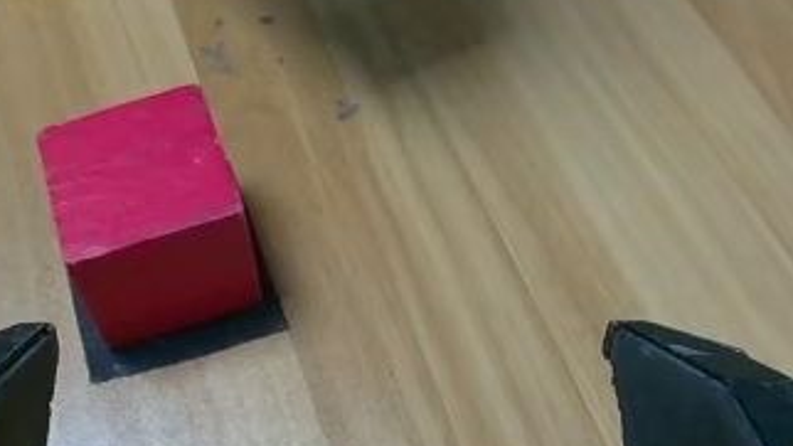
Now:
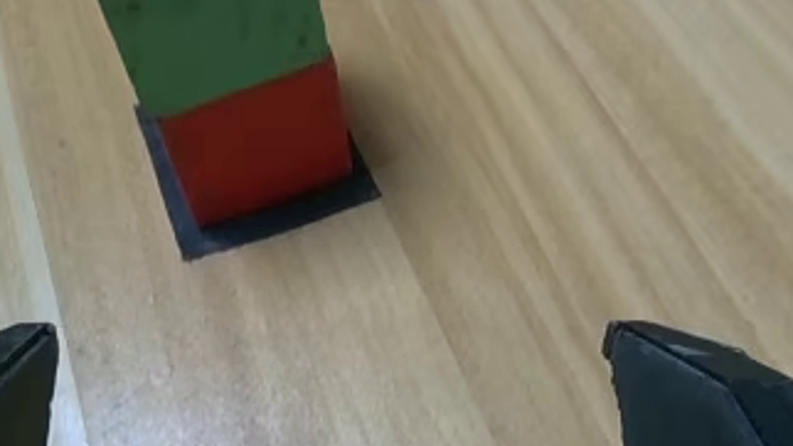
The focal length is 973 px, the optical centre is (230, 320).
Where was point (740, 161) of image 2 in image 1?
[630, 315]
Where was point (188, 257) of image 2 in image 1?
[96, 378]
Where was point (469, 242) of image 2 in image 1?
[369, 382]
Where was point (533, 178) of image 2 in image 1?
[435, 319]
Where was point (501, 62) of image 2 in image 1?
[413, 194]
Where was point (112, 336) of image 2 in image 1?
out of view
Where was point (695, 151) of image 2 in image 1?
[589, 302]
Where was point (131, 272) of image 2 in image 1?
hidden
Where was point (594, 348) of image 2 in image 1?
out of view
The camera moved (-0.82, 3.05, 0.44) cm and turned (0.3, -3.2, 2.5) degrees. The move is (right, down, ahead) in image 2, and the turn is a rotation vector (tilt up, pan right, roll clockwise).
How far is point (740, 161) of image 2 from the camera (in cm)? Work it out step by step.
Match in image 1: (630, 315)
Lens distortion: small
With the camera's turn undone = (630, 315) rotated by (-0.3, 3.2, -2.5) degrees = (695, 301)
Parallax in y = 301 - 161 = 140 px
Pixels from centre = 301 - 320 = -19 px
Depth = (focal length * move down - pixels from centre * move ahead) / parallax = (973 * 3.05 - (-19) * 0.44) / 140 = (2967.65 - (-8.36)) / 140 = 2976.01 / 140 = 21.3 cm
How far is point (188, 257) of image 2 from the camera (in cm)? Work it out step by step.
Match in image 1: (96, 378)
Lens distortion: small
With the camera's turn undone = (96, 378) rotated by (-0.3, 3.2, -2.5) degrees = (154, 387)
Parallax in y = 387 - 257 = 130 px
Pixels from centre = 387 - 320 = 67 px
Depth = (focal length * move down - pixels from centre * move ahead) / parallax = (973 * 3.05 - 67 * 0.44) / 130 = (2967.65 - 29.48) / 130 = 2938.17 / 130 = 22.6 cm
